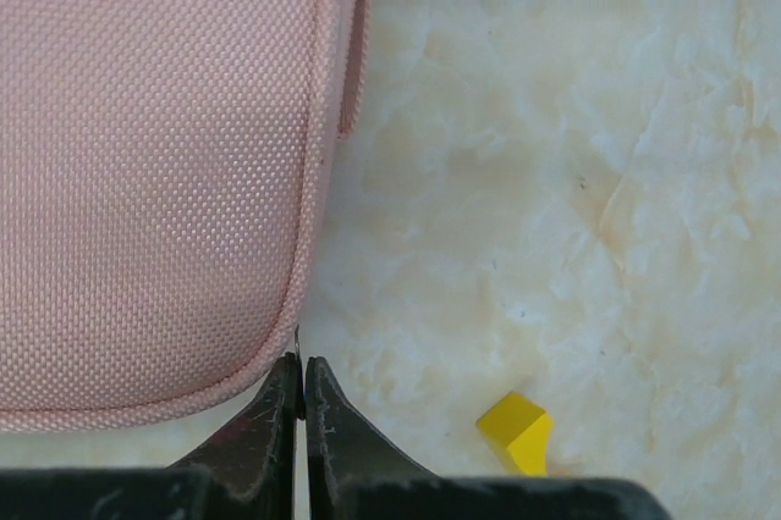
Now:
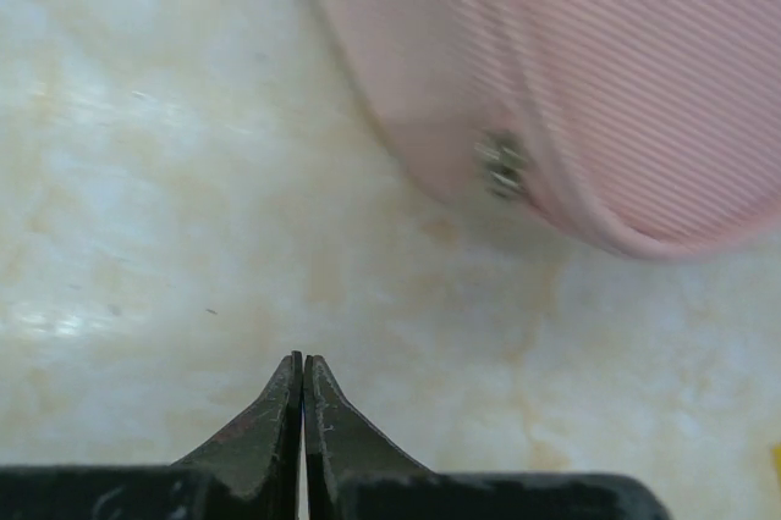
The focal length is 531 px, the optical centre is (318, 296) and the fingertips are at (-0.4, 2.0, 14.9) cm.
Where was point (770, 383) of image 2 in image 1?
[454, 363]
